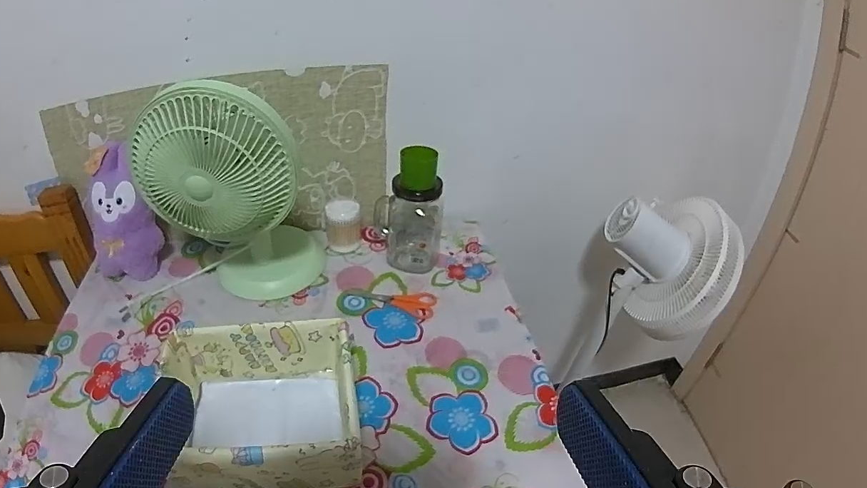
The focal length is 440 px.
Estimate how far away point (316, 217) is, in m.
0.77
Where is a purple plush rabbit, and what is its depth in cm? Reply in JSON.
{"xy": [129, 240], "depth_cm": 62.0}
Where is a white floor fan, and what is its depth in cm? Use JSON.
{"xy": [684, 250], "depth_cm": 65.5}
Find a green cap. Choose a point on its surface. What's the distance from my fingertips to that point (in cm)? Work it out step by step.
Where the fingertips would meet: pixel (377, 378), depth ≈ 12.9 cm
Green cap: pixel (418, 160), depth ≈ 57.2 cm
Forward = object depth − fingertip depth = 57.2 − 12.9 = 44.3 cm
Right of the fingertips ≈ 5.8 cm
Down from the fingertips ≈ -16.6 cm
Straight-line distance = √(forward² + right² + down²) = √(44.3² + 5.8² + (-16.6)²) = 47.7 cm
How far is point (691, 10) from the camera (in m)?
0.57
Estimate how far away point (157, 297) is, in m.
0.63
